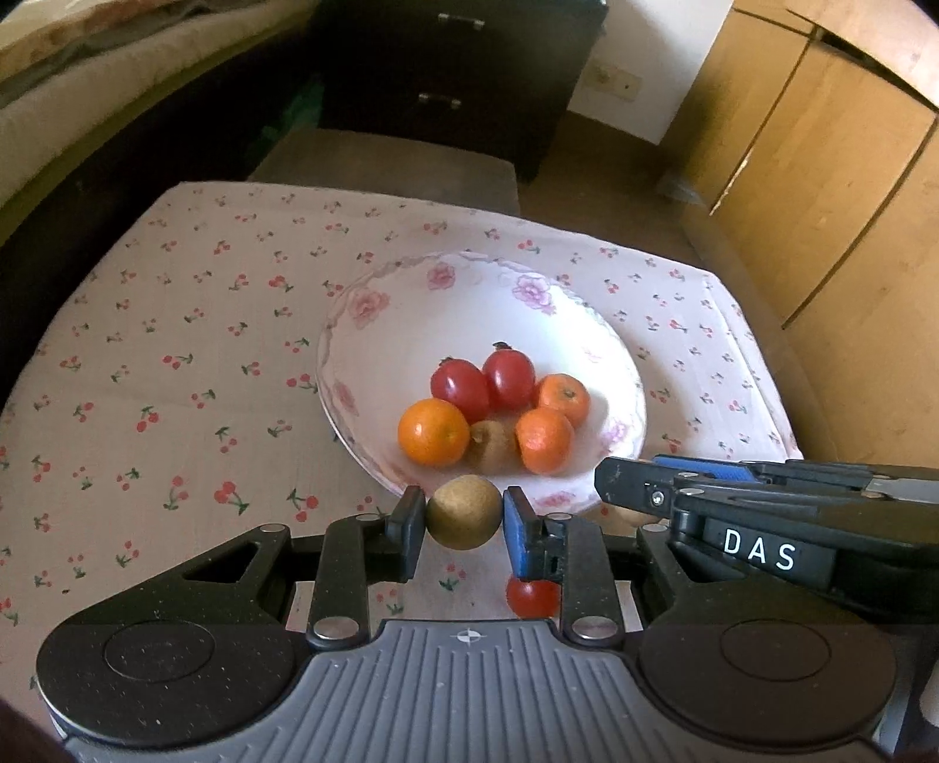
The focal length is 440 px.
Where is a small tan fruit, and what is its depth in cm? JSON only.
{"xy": [464, 509], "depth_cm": 14.2}
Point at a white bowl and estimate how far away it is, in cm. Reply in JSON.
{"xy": [418, 311], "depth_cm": 27.6}
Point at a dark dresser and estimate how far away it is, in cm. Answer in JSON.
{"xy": [474, 75], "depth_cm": 76.3}
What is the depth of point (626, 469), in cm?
16.2
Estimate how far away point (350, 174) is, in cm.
39.1
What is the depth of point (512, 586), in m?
0.189
